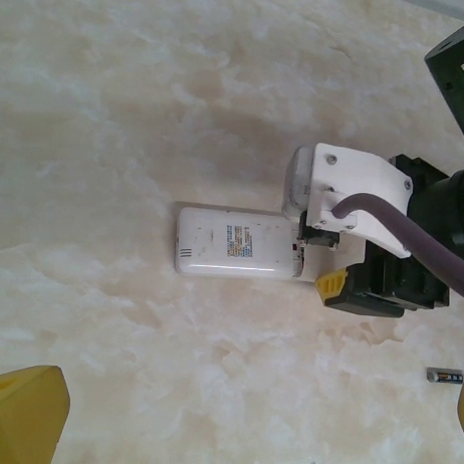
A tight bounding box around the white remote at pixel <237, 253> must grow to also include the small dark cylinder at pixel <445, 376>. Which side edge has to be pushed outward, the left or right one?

right

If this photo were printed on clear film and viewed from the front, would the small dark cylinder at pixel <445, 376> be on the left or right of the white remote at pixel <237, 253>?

right

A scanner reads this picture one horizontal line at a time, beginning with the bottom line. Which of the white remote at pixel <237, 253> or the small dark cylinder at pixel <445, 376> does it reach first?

the small dark cylinder

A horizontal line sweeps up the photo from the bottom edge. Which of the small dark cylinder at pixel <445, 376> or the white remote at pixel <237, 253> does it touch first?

the small dark cylinder

